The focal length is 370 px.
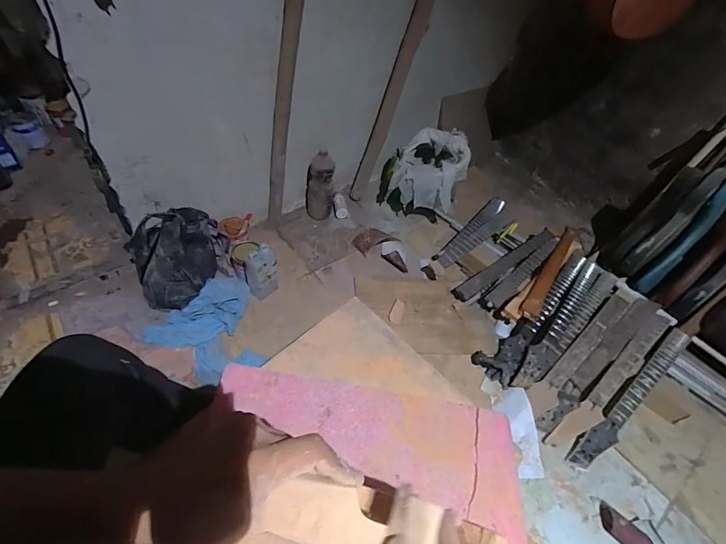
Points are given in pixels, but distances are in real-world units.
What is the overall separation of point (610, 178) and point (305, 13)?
1532mm

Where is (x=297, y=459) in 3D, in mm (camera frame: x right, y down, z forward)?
(-45, 126, 247)

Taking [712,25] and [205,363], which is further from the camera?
[712,25]

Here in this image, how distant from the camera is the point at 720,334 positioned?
49.61 inches

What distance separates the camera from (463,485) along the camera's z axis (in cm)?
62.6

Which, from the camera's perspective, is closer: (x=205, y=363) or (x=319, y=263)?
(x=205, y=363)

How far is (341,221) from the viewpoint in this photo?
159.9 cm

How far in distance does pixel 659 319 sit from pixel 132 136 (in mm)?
1910

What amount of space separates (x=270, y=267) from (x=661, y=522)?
4.218 ft

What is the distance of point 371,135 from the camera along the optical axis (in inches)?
60.86

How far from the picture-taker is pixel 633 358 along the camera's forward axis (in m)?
1.236

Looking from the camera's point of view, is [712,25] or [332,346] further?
[712,25]

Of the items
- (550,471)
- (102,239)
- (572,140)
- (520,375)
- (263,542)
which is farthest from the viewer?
(572,140)

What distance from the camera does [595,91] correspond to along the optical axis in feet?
5.387

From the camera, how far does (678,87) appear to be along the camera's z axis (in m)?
1.420

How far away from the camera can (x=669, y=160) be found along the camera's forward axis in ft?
5.034

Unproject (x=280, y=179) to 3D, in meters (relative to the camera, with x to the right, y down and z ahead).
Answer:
(-0.335, -0.373, 1.460)

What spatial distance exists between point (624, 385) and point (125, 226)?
178.9cm

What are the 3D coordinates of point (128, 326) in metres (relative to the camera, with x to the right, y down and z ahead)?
(-0.754, 0.173, 1.137)

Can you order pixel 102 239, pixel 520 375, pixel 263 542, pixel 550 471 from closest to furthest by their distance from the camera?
pixel 263 542 → pixel 550 471 → pixel 520 375 → pixel 102 239

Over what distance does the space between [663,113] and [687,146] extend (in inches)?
6.24

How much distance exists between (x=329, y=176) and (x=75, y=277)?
0.962 m

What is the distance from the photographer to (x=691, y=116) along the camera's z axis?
4.708 feet
